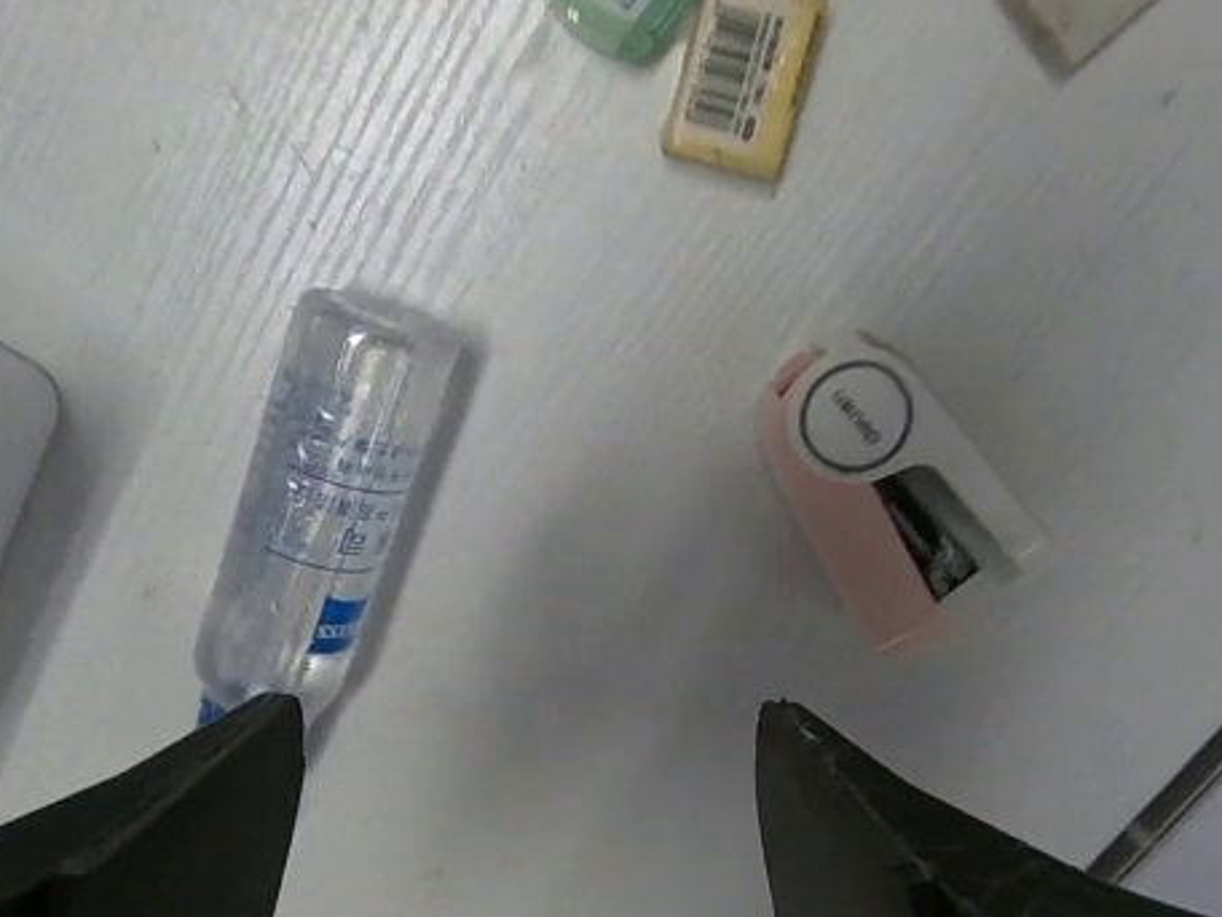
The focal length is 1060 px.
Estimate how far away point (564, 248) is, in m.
0.214
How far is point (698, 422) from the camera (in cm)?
22.4
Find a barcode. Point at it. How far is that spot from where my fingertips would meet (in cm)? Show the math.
Where the fingertips would meet: at (523, 723), depth ≈ 14.9 cm
Barcode: at (738, 52), depth ≈ 18.8 cm
Forward = object depth - fingertip depth = 18.8 - 14.9 = 3.9 cm
Right of the fingertips ≈ 3.7 cm
Down from the fingertips ≈ -11.6 cm
Total distance = sqrt(forward^2 + right^2 + down^2) = sqrt(3.9^2 + 3.7^2 + (-11.6)^2) = 12.8 cm
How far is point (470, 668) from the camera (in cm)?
24.7
